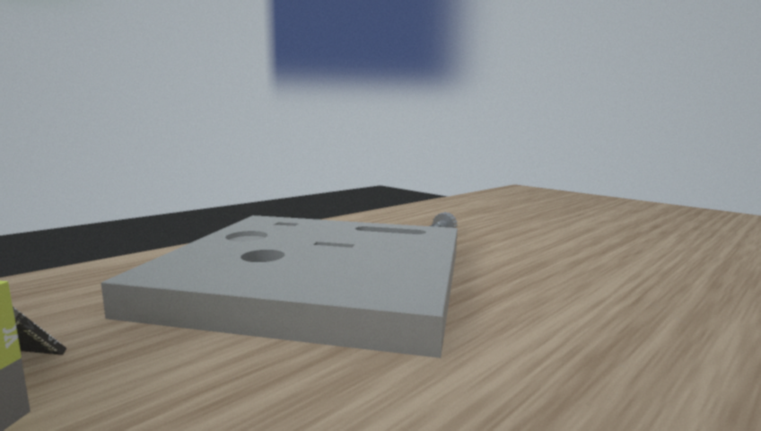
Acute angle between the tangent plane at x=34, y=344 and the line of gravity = 36°
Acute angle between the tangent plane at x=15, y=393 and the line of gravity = 0°
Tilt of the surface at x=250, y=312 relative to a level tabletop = 90°
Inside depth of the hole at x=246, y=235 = 4 millimeters
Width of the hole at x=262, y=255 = 29 millimeters
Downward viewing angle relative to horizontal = 12°
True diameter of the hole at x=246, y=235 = 32 millimeters
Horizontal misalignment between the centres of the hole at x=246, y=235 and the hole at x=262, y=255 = 57 millimeters
